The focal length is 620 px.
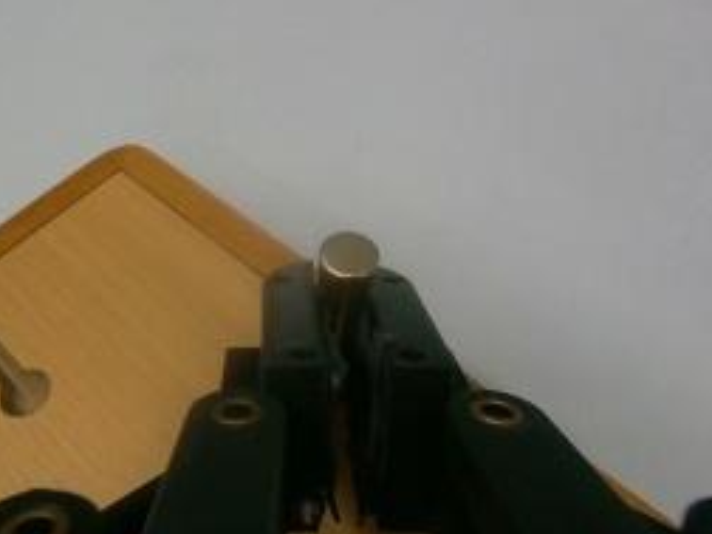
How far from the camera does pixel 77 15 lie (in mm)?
227

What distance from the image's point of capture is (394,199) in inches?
6.77

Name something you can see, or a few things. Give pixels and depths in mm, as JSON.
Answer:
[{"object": "metal pin", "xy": [346, 258], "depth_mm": 73}]

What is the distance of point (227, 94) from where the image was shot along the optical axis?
198 mm

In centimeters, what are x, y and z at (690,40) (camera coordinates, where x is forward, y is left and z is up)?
(21.4, -10.5, 7.2)

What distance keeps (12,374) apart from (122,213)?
0.146 ft

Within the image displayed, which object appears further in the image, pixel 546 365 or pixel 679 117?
pixel 679 117

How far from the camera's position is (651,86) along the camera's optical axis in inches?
7.92

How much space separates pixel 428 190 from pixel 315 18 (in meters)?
0.092

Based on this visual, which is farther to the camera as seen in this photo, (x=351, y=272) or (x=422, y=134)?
(x=422, y=134)

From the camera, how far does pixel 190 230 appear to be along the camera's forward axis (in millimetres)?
137

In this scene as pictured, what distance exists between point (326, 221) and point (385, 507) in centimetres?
10.3

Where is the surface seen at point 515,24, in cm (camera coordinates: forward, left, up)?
(22.1, -5.3, 8.3)

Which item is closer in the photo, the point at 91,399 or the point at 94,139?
the point at 91,399

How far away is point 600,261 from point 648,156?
1.64 inches

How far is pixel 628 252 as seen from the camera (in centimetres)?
16.3

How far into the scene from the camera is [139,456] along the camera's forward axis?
0.329ft

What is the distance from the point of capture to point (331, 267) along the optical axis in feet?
0.236
